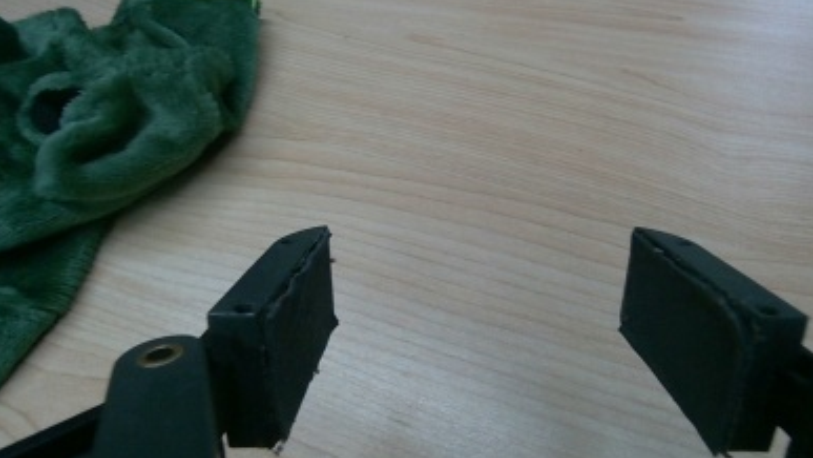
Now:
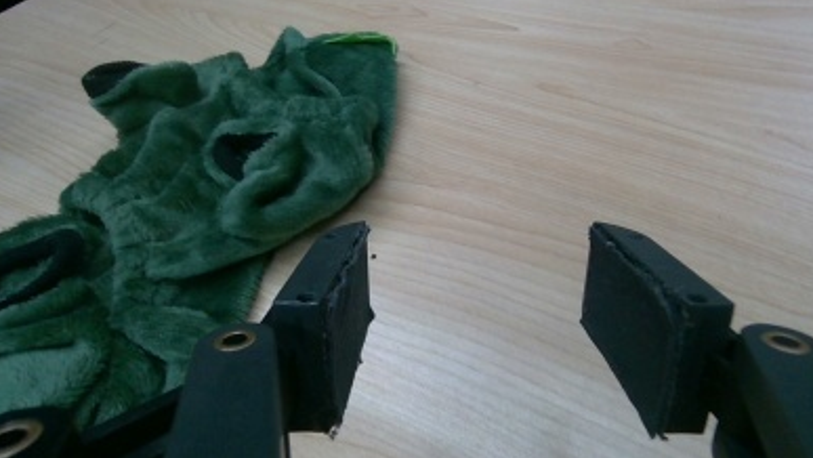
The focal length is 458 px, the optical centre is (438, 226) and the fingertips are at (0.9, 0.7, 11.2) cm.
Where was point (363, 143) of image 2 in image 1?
[206, 91]
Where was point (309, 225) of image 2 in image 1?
[151, 186]
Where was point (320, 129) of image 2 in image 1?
[160, 81]
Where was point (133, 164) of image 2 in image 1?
out of view
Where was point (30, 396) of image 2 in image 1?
out of view
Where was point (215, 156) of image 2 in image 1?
[32, 116]
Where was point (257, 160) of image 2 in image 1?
[73, 111]
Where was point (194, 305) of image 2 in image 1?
[2, 283]
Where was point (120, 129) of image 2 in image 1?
out of view
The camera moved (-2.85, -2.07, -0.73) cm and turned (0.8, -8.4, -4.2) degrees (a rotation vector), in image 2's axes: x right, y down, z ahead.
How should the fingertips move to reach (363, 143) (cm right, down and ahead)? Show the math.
In image 1: (206, 91)
Lens distortion: small
Without the rotation = (206, 91) rotated by (-0.8, 8.4, 4.2) degrees = (295, 92)
Disparity in x = 295 - 363 = -68 px
Pixels from centre = 295 - 438 = -143 px
Depth = (focal length · move right - pixels from centre · move ahead) / disparity = (458 · (-2.85) - (-143) · (-0.73)) / (-68) = (-1305.3 - 104.39) / (-68) = -1409.69 / (-68) = 20.7 cm
Right of the camera = (x - centre x) · depth / focal length = (363 - 438) · 20.7 / 458 = -3.4 cm
Down from the camera = (y - centre y) · depth / focal length = (143 - 226) · 20.7 / 458 = -3.8 cm
Offset = (right, down, depth) - fingertips = (-3.4, -3.8, 20.7) - (0.9, 0.7, 11.2) = (-4.3, -4.5, 9.5) cm
Between the fingers? no
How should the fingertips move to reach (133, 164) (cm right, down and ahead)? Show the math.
In image 1: out of view, so can't triangulate
Estimated depth ≈ 22.0 cm
Right of the camera ≈ -14.8 cm
Down from the camera ≈ -3.0 cm
Offset = (right, down, depth) - fingertips = (-14.8, -3.0, 22.0) - (0.9, 0.7, 11.2) = (-15.7, -3.7, 10.8) cm
Between the fingers? no
